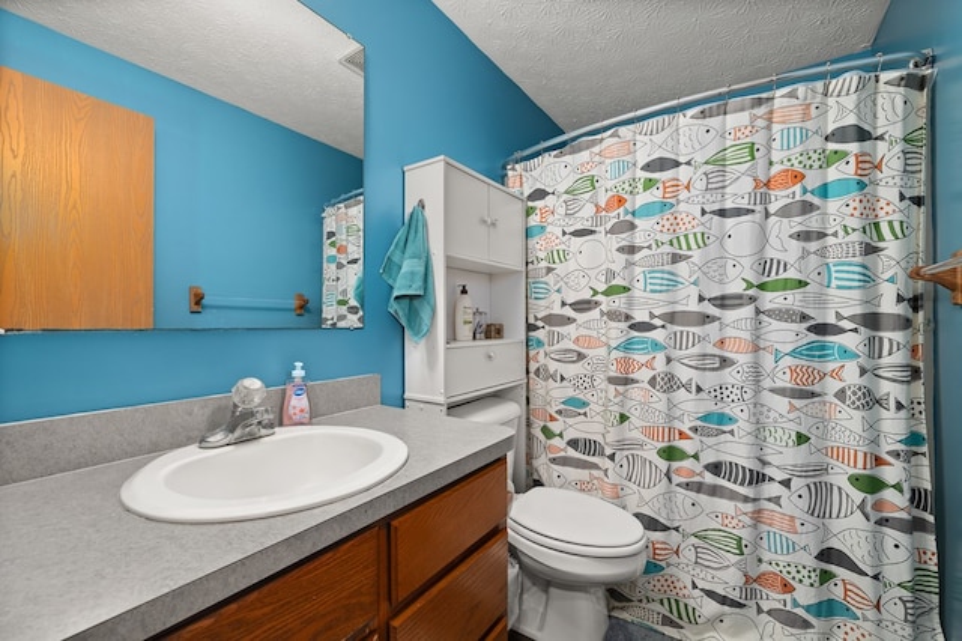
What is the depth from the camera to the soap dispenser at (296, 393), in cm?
107.4
